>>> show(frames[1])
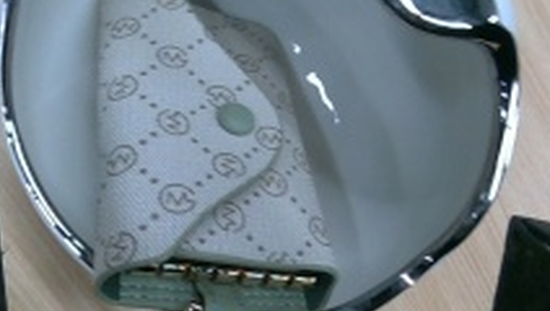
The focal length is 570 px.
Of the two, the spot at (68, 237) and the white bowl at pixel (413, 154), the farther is the white bowl at pixel (413, 154).
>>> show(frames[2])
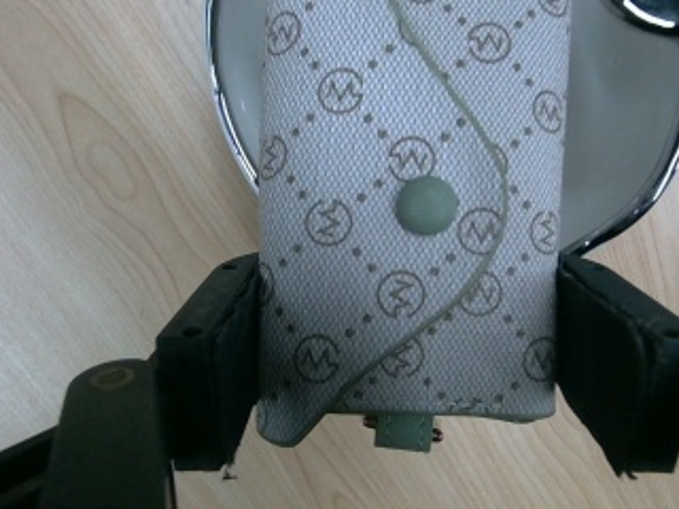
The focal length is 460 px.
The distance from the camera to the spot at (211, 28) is 11.6 cm.
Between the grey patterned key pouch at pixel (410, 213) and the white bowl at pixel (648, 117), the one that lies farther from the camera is the white bowl.
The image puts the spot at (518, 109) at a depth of 7.4 cm.
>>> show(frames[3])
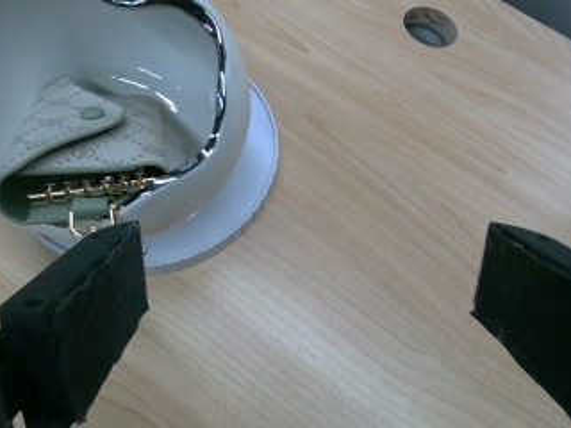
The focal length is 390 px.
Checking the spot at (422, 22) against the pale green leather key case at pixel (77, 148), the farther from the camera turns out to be the spot at (422, 22).
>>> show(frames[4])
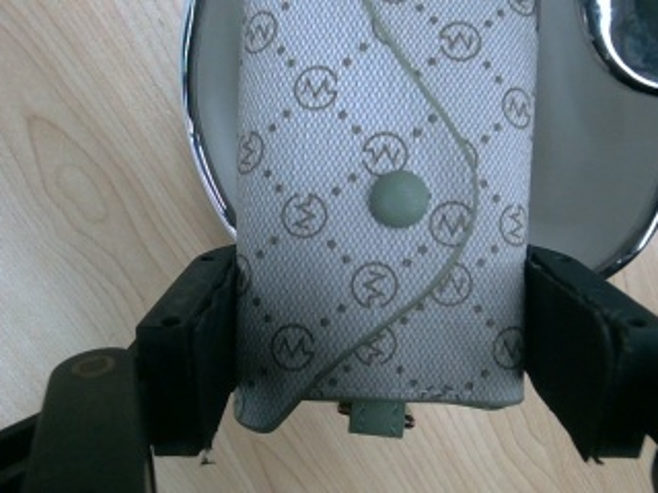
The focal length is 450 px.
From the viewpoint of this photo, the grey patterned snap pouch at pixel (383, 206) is 7.2 cm away.
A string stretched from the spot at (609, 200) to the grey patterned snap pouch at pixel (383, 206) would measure 8.4 cm.
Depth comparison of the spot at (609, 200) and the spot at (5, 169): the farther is the spot at (5, 169).
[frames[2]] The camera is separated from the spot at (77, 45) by 17.9 cm.
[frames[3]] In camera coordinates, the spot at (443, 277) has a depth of 24.6 cm.
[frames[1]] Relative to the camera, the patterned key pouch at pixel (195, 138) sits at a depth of 14.3 cm.
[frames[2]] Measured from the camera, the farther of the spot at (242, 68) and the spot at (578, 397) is the spot at (242, 68).
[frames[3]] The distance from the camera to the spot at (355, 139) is 27.9 cm.
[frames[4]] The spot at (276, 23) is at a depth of 7.4 cm.
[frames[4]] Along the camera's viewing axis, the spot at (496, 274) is 7.4 cm out.
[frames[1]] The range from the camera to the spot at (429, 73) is 16.2 cm.
